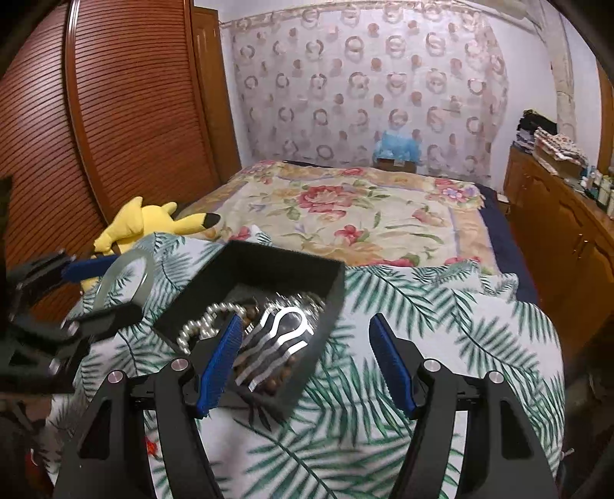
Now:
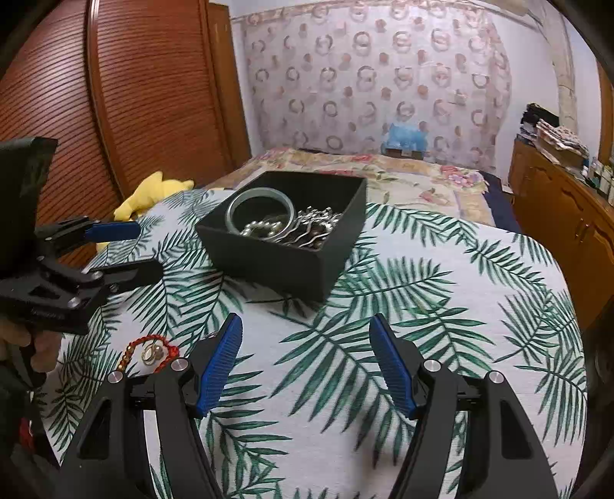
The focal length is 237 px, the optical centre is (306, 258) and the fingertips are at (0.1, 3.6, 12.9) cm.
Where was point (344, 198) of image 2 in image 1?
[321, 286]
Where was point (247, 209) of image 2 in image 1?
[208, 300]
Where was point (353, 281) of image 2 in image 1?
[322, 390]
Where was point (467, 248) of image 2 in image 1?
[459, 336]
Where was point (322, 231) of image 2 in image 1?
[292, 326]
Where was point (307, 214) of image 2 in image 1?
[277, 302]
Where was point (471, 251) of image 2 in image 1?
[463, 339]
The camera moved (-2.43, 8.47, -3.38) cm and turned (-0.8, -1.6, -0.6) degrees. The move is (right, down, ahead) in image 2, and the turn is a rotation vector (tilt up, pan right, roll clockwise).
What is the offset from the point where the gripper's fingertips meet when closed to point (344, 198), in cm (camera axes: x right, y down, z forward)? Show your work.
Same point in image 1: (321, 286)
Lens distortion: small
Corrected for the turn = (321, 286) rotated by (0.8, 1.6, 0.6) degrees = (327, 283)
Parallax in y = 283 - 198 = 85 px
Pixels from centre = 283 - 258 = 25 px
Depth = (focal length * move down - pixels from centre * move ahead) / parallax = (237 * 8.47 - 25 * (-3.38)) / 85 = (2007.39 - (-84.5)) / 85 = 2091.89 / 85 = 24.6 cm
Right of the camera ≈ 4.1 cm
Down from the camera ≈ -6.5 cm
From the fingertips = (right, down, depth) - fingertips = (4.1, -6.5, 24.6) - (0.1, 3.6, 12.9) = (4.0, -10.1, 11.7) cm
Between the fingers? no
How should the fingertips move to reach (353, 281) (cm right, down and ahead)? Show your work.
Same point in image 1: (322, 390)
Lens distortion: too large to triangulate
Depth by eye ≈ 20.5 cm
Right of the camera = (x - centre x) * depth / focal length = (353 - 306) * 20.5 / 237 = 4.1 cm
Down from the camera = (y - centre y) * depth / focal length = (281 - 258) * 20.5 / 237 = 2.0 cm
From the fingertips = (right, down, depth) - fingertips = (4.1, 2.0, 20.5) - (0.1, 3.6, 12.9) = (4.0, -1.6, 7.6) cm
Between the fingers? no
